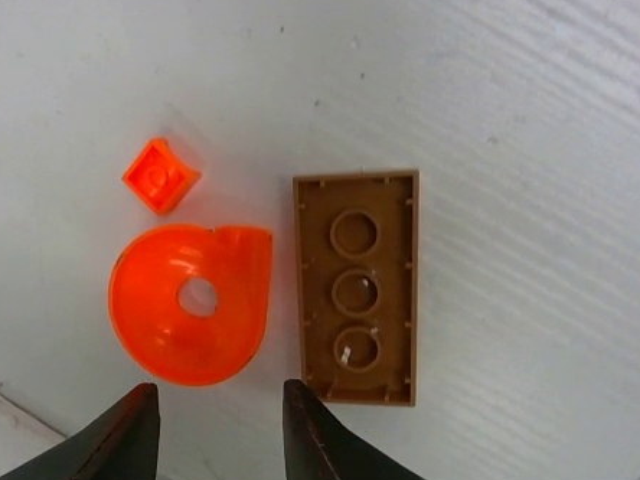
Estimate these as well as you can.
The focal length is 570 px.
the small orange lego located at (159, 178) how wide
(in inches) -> ~0.7 inches
